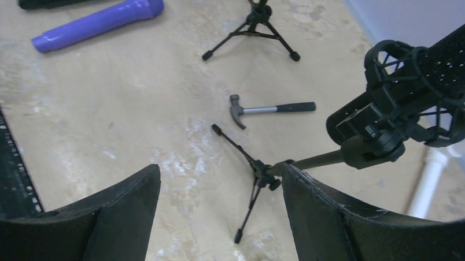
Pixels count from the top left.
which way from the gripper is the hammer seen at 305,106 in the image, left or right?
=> right
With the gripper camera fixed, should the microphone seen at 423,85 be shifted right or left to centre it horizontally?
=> left
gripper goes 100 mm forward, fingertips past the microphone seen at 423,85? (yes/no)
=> yes
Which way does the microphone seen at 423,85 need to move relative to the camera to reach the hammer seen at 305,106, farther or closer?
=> farther
